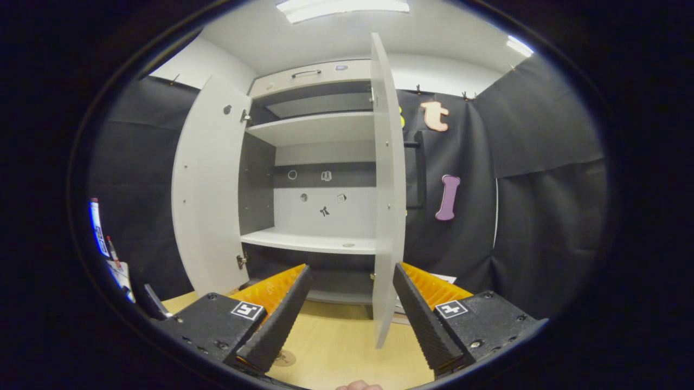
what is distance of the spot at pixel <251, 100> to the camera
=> 0.490 meters.
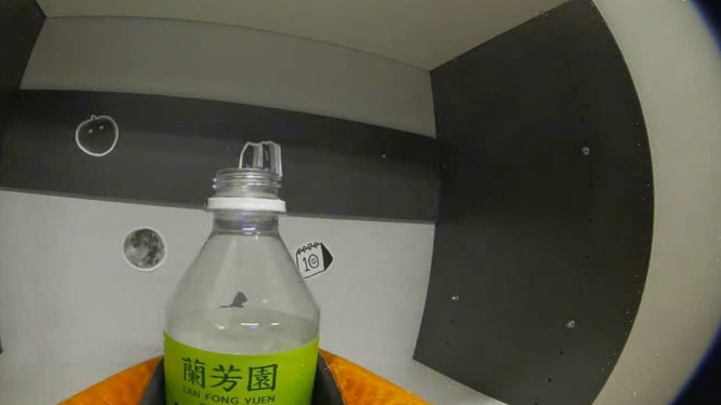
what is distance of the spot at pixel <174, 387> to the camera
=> 0.092 meters.
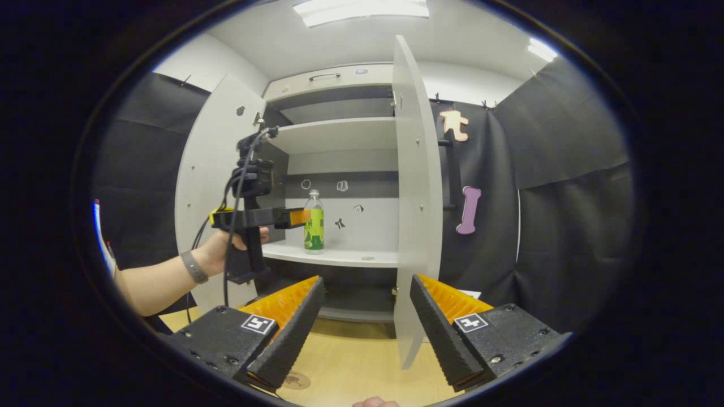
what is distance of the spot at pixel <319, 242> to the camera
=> 0.528 meters.
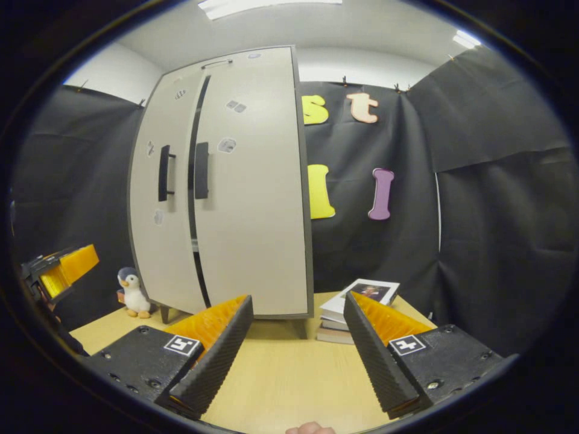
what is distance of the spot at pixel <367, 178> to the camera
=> 0.876 meters.
